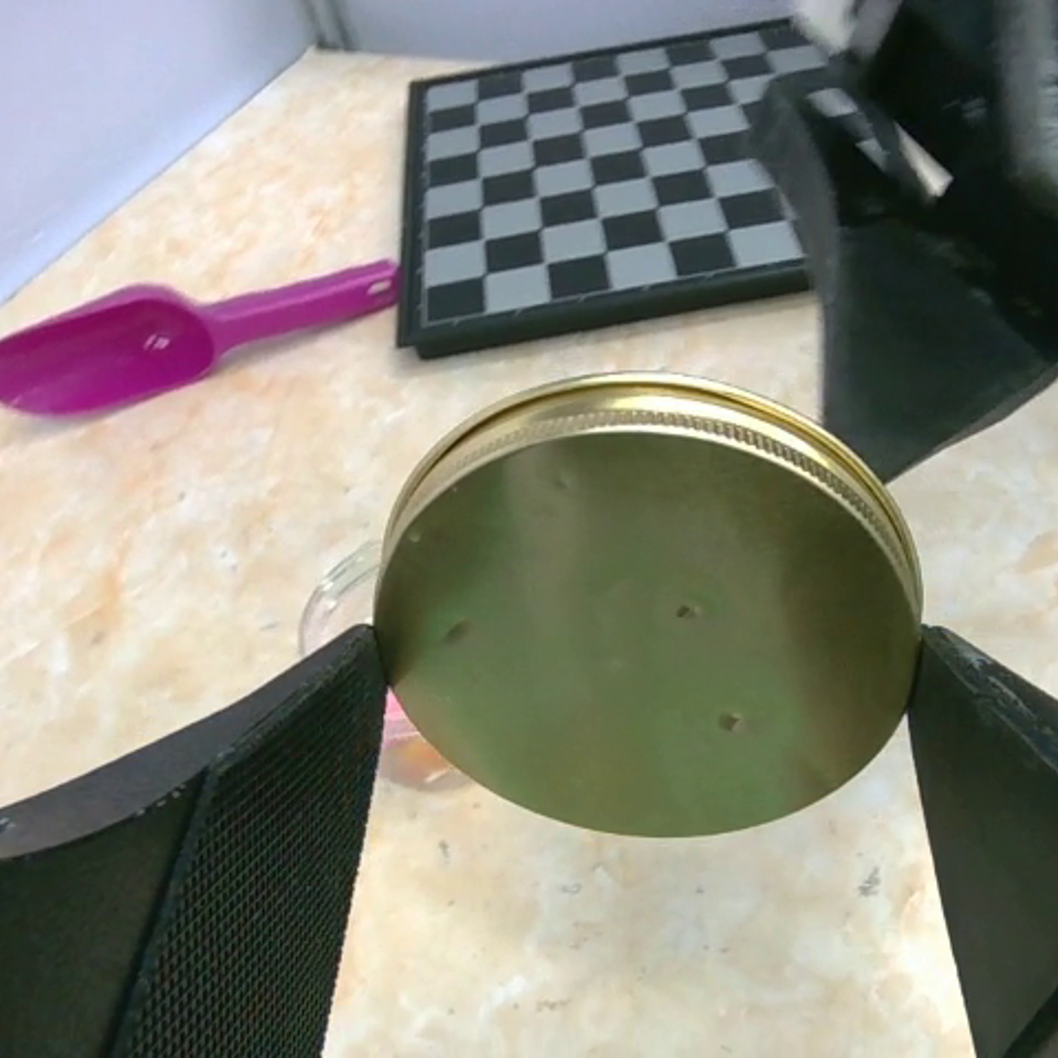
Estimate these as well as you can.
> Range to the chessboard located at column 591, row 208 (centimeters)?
58.3 centimeters.
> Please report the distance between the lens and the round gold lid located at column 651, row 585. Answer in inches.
5.1 inches.
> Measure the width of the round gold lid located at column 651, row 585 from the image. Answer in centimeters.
7.5 centimeters.
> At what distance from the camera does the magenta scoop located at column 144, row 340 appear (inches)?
20.8 inches.
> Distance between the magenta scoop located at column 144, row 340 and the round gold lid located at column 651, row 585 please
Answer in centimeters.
50.2 centimeters.
